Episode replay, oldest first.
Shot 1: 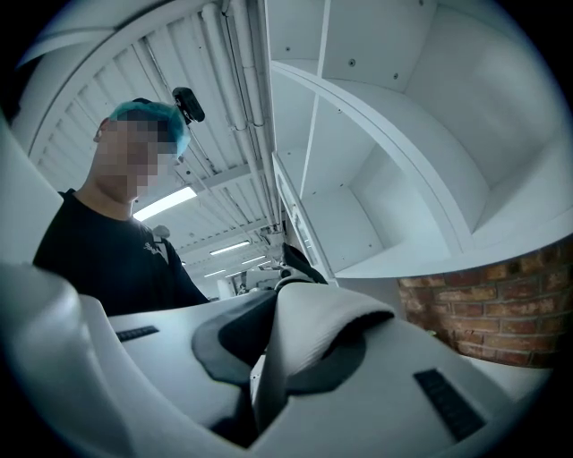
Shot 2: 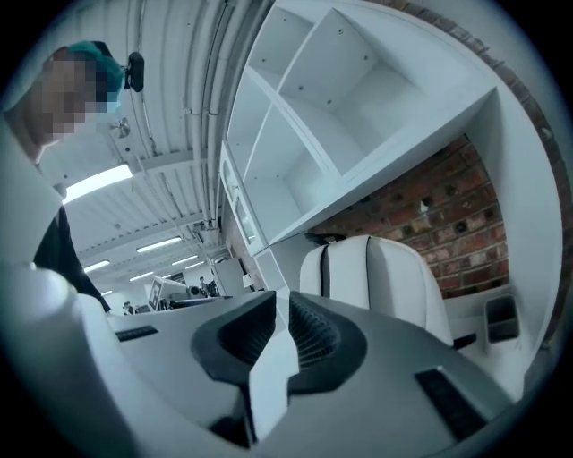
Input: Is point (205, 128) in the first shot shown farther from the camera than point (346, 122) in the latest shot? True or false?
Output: true
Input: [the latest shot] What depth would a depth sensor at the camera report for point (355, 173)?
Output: around 0.200 meters
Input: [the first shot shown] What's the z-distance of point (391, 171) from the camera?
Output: around 0.329 meters
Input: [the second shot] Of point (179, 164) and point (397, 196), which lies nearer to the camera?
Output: point (397, 196)
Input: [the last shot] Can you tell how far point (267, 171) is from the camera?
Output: around 0.609 meters
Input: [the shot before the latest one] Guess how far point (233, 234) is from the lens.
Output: around 3.537 meters
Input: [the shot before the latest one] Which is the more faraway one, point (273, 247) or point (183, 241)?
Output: point (273, 247)
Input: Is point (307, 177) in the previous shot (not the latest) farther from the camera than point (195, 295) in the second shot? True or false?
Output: true
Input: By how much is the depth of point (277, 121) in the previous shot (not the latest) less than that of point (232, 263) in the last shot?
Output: 2.133 meters
